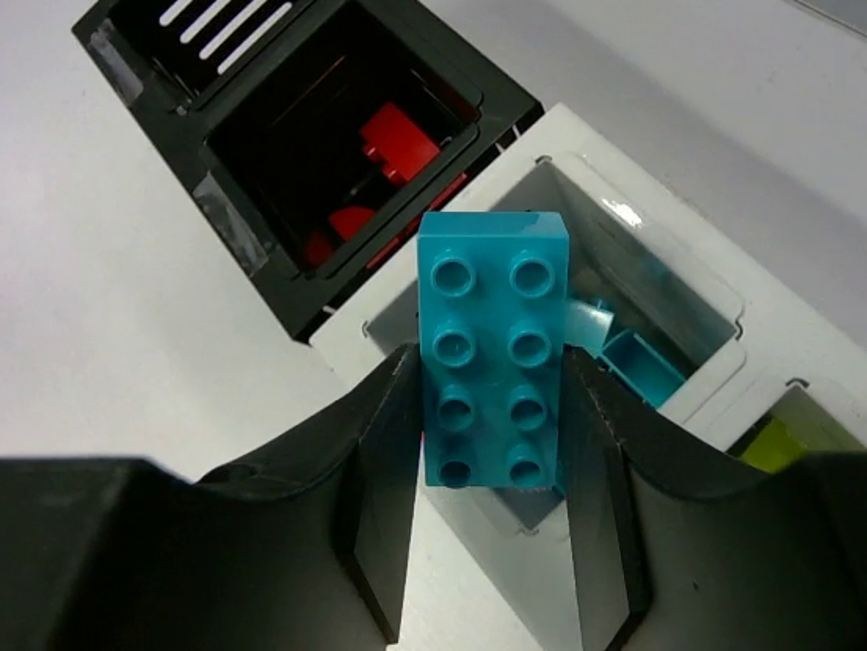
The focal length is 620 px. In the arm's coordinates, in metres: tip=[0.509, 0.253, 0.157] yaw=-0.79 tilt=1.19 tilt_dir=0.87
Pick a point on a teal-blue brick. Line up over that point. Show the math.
Teal-blue brick: at (493, 267)
Going straight down, the gripper lands at: (490, 358)
Error right in the picture ≈ 0.008 m
Error up in the picture ≈ 0.013 m
Picture right, in the arm's axes = (cos(yaw), sin(yaw)) = (cos(-0.79), sin(-0.79)) = (0.704, -0.710)
Picture up, in the arm's axes = (-sin(yaw), cos(yaw)) = (0.710, 0.704)
Move = error right × picture right + error up × picture up = 0.008 × (0.704, -0.710) + 0.013 × (0.710, 0.704) = (0.015, 0.003) m
New position = tip + move = (0.509, 0.253) + (0.015, 0.003) = (0.524, 0.256) m
Length of the move = √(0.015² + 0.003²) = 0.015 m
Lined up already (within 0.02 m)? 0.015 < 0.02, so yes
